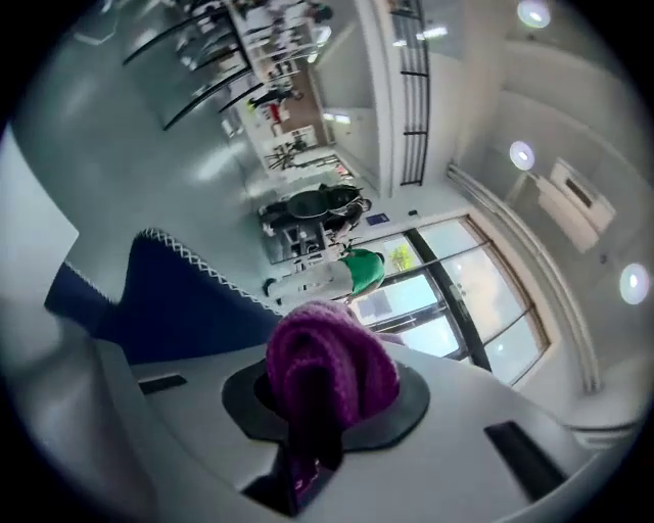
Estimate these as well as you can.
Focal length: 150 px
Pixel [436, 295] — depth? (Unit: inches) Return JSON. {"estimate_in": 94.6}
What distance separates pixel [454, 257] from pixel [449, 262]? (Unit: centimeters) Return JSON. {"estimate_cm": 18.5}
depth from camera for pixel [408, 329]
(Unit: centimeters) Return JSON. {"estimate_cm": 220.9}
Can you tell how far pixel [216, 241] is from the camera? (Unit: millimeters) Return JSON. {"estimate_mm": 1094}
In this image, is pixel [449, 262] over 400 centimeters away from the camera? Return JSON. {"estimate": false}
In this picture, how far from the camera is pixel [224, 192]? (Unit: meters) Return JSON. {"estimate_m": 1.313}
